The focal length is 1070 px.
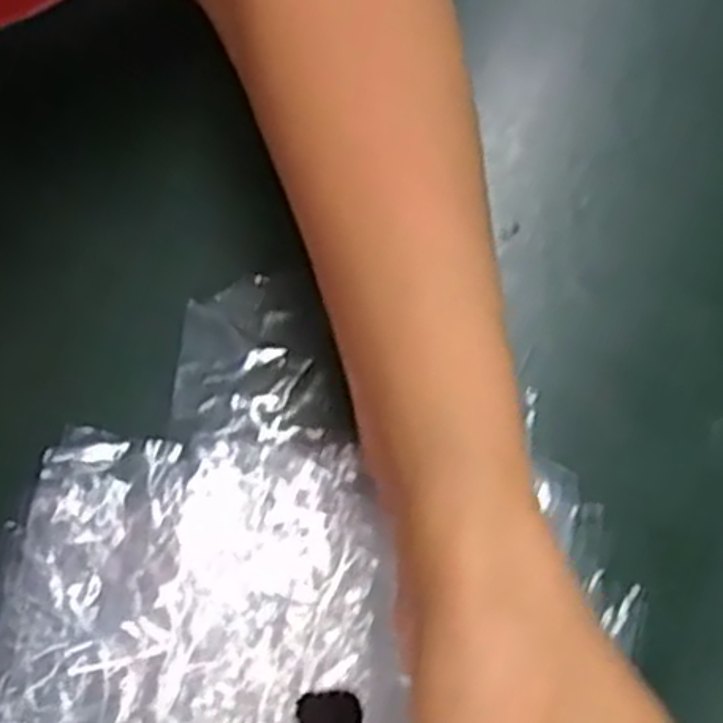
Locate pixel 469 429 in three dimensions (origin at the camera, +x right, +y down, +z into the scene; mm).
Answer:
(21, 14, 218)

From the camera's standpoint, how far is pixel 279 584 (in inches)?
11.04

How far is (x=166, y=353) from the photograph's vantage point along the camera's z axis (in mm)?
312

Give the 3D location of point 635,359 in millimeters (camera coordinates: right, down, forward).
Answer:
(81, 1, 326)

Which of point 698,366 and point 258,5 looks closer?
point 258,5

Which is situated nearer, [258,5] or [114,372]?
[258,5]

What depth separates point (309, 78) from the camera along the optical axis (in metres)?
0.27

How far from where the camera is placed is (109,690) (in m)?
0.27

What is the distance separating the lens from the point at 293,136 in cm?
28.2

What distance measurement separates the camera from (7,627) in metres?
0.28

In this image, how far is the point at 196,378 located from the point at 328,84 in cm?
9.1

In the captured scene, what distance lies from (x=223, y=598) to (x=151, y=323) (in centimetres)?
8.5

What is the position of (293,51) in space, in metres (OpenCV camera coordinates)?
(-0.017, -0.073, 0.272)

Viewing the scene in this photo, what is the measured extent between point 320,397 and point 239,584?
6.0cm

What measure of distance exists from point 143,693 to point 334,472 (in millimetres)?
80

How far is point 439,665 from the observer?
198 mm

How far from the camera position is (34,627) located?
0.28 m

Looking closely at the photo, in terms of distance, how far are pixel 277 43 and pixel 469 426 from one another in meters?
0.12

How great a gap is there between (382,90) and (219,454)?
10.6 cm

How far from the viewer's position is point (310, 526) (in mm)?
285
